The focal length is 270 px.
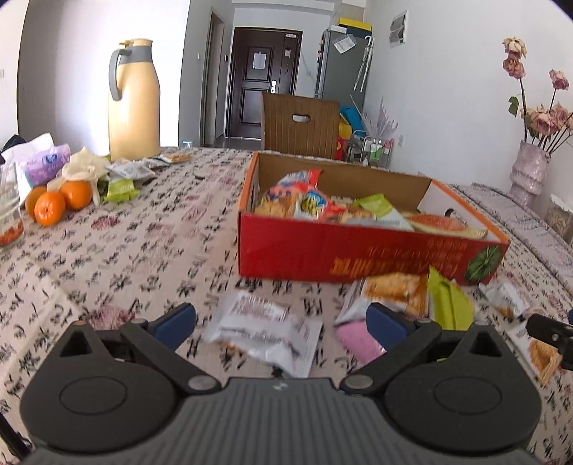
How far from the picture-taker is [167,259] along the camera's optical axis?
0.261m

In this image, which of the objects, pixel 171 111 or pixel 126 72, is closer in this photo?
pixel 126 72

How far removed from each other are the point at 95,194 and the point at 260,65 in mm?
4568

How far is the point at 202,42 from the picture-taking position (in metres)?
2.456

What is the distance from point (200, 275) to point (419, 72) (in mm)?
1977

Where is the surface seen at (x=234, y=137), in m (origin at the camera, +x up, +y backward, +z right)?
(1.717, -4.261, -0.803)

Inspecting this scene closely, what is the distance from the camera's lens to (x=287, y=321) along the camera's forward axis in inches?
7.47

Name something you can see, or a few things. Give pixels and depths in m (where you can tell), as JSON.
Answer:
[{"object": "wooden chair", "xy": [300, 125], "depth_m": 1.153}, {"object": "tissue pack", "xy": [47, 164]}, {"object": "red cardboard box", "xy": [358, 247], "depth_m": 0.232}, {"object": "yellow thermos jug", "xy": [133, 103], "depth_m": 0.484}]

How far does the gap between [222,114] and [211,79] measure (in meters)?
0.753

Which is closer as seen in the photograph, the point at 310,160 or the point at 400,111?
the point at 310,160

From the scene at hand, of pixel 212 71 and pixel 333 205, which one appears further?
pixel 212 71

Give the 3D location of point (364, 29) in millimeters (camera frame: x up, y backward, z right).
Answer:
(2426, -2285, 954)

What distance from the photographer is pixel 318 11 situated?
10.588 ft

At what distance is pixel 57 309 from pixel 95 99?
317.2cm

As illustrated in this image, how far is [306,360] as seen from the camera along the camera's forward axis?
172 millimetres

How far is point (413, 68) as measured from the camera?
1.507 metres

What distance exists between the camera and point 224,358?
0.568 ft

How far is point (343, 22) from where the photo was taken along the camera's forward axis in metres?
2.300
